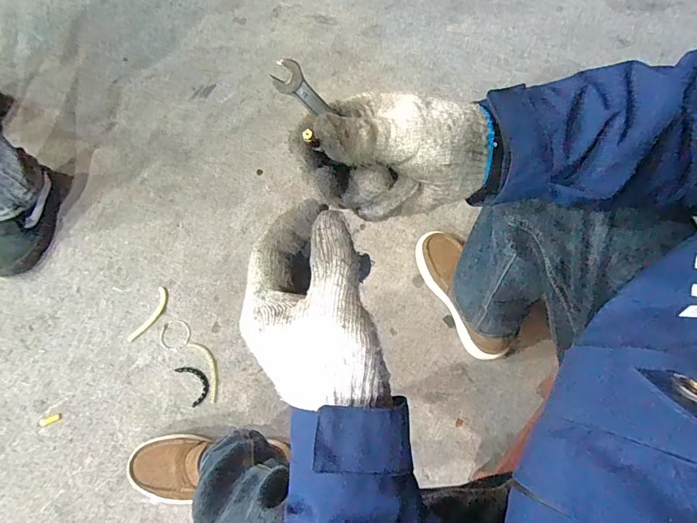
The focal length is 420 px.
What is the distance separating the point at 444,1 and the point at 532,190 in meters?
1.068

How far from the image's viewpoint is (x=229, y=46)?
3.647ft

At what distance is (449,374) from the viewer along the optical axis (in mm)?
829

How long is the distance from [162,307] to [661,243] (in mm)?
821

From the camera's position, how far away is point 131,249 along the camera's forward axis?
903mm

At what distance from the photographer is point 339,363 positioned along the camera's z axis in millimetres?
239

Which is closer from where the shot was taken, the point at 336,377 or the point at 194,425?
the point at 336,377

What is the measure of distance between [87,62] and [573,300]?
3.993 ft

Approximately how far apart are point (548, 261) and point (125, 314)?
78.2cm

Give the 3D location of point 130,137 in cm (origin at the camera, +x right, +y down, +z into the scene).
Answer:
(-51.5, -29.4, 100.4)

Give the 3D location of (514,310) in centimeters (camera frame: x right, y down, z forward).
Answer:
(26.2, 7.8, 66.9)

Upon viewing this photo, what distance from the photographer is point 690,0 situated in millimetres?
1144

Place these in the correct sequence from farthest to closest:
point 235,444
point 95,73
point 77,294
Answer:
point 95,73
point 77,294
point 235,444

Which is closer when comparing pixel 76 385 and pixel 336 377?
pixel 336 377

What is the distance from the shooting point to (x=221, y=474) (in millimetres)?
499

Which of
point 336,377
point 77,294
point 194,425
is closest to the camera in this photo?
point 336,377

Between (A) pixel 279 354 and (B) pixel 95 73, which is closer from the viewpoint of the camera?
(A) pixel 279 354

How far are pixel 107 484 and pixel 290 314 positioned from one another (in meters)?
0.719

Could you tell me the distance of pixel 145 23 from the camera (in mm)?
1130

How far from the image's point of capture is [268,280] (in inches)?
10.42

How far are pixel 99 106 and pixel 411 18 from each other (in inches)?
32.77

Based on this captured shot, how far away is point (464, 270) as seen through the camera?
695 millimetres

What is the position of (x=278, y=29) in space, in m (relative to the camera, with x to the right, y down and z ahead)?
(-0.189, -0.626, 1.145)
